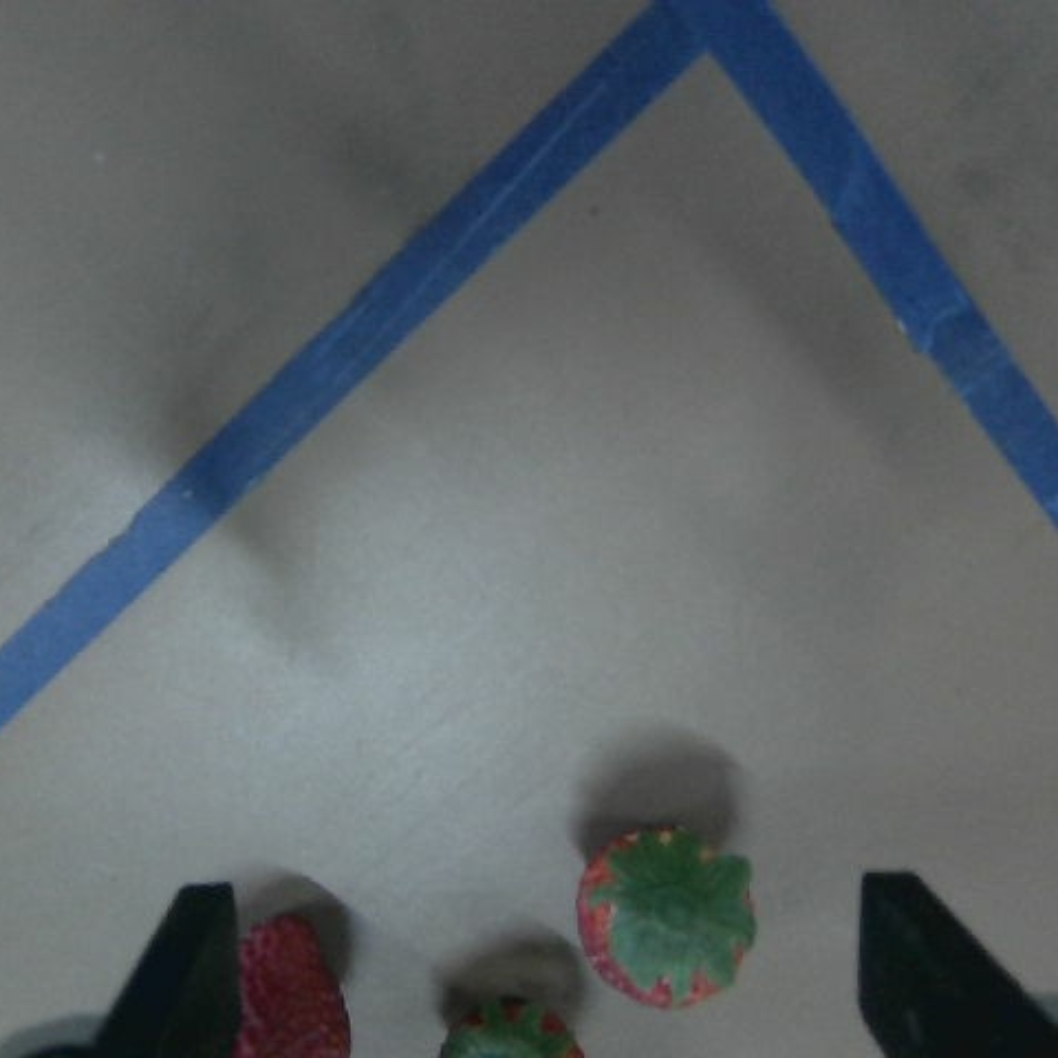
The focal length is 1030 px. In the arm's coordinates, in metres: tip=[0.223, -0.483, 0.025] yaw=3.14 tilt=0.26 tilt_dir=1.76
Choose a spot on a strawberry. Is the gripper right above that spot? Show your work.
Strawberry: pixel (664, 913)
Where the gripper would land: (522, 787)
Offset right in the image ≈ 0.021 m
Offset up in the image ≈ -0.010 m
Image right, in the arm's axes = (cos(yaw), sin(yaw)) = (cos(3.14), sin(3.14)) = (-1.000, 0.002)
Image up, in the arm's axes = (-sin(yaw), cos(yaw)) = (-0.002, -1.000)
Move = offset right · image right + offset up · image up = 0.021 · (-1.000, 0.002) + (-0.010) · (-0.002, -1.000) = (-0.021, 0.010) m
Target = tip + move = (0.223, -0.483) + (-0.021, 0.010) = (0.202, -0.473) m
Length of the move = √((-0.021)² + 0.010²) = 0.023 m
Lined up (within 0.02 m)? 0.023 ≥ 0.02, so no
